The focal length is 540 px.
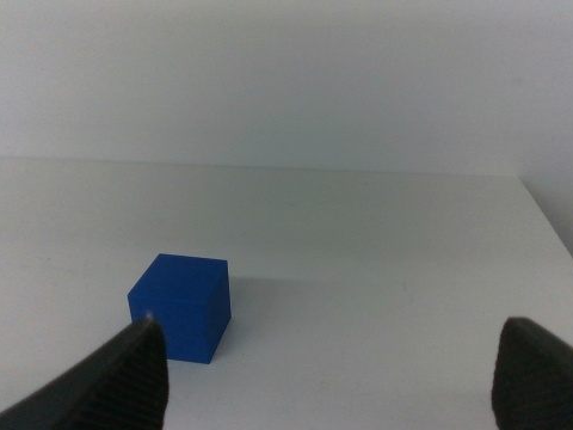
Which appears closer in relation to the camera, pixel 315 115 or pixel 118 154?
pixel 315 115

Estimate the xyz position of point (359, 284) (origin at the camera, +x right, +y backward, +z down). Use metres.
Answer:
(0.060, -0.439, 0.057)

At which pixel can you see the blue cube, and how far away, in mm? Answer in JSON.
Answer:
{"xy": [180, 307], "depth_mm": 338}

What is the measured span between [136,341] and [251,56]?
0.525m

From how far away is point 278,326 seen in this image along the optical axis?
0.391m

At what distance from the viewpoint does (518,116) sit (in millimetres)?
594

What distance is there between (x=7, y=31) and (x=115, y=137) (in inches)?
6.18

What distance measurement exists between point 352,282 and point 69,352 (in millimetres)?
217

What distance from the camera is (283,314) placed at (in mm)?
404

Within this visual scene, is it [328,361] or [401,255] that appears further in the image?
[401,255]

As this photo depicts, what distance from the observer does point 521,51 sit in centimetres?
56.3

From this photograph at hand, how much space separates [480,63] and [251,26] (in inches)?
9.70

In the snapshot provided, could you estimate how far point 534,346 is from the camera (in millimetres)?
99

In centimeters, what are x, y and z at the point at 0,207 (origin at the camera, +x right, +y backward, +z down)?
(-29.2, -55.8, -0.8)

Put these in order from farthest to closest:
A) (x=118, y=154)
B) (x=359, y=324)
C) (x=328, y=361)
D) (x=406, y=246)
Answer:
(x=118, y=154), (x=406, y=246), (x=359, y=324), (x=328, y=361)

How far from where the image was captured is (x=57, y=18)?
590 millimetres

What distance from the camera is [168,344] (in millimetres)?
354

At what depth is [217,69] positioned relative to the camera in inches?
23.61
